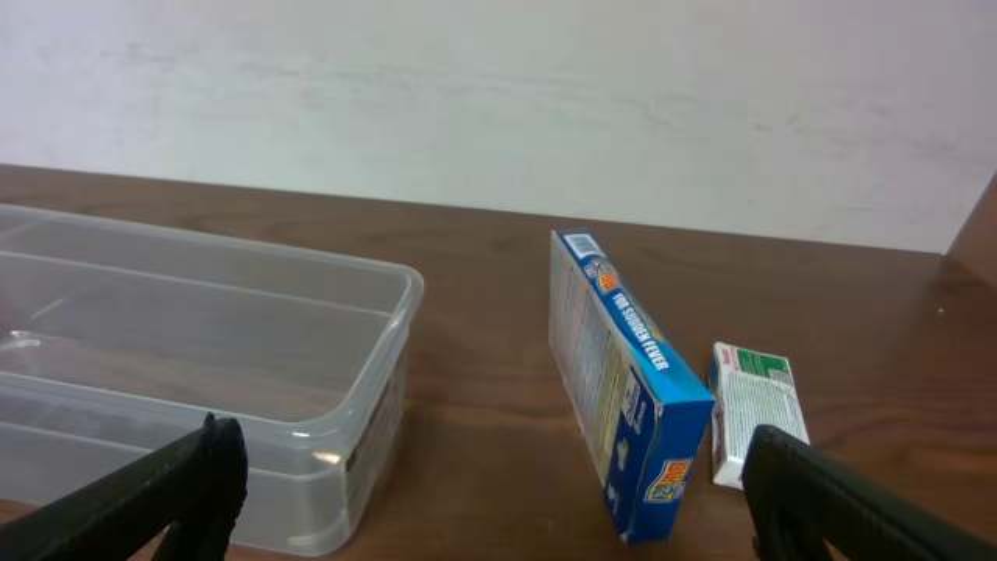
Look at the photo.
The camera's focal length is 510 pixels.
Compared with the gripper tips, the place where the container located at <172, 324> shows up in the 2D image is higher.
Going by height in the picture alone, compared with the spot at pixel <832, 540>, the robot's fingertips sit higher.
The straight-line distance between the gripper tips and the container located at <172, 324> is 32 cm.
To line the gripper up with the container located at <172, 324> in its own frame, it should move 22 cm left and 10 cm down.
